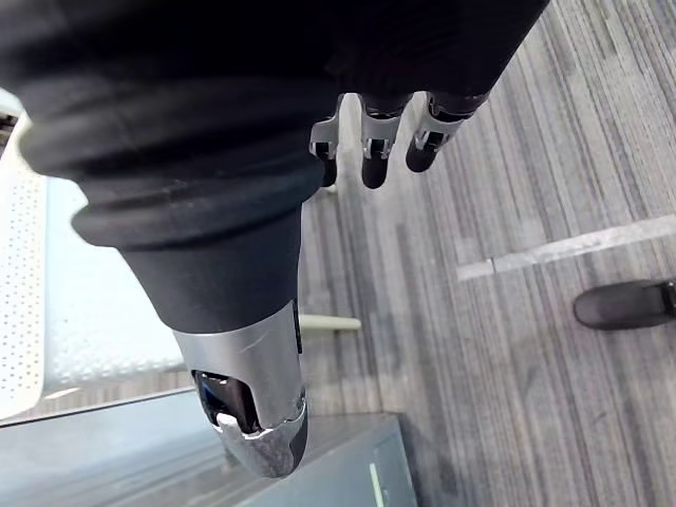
Estimate depth: the spot at 581,443.
[a] 33.0 centimeters [b] 21.7 centimeters [c] 50.1 centimeters [d] 76.0 centimeters
[c]

Which is closer: the spot at 321,275, the spot at 502,368?
[a] the spot at 321,275 [b] the spot at 502,368
[b]

From this vantage point, how far off is the spot at 51,242?
[a] 33.0 centimeters [b] 83.1 centimeters [c] 52.4 centimeters [d] 20.8 centimeters
[a]

Distance from the spot at 321,275 to the spot at 502,368?
[a] 78.0 centimeters [b] 45.1 centimeters [c] 15.1 centimeters [d] 26.1 centimeters
[b]

From the spot at 51,242, how far is the spot at 581,443?
[a] 13.8 centimeters [b] 24.4 centimeters [c] 43.3 centimeters [d] 76.6 centimeters
[d]

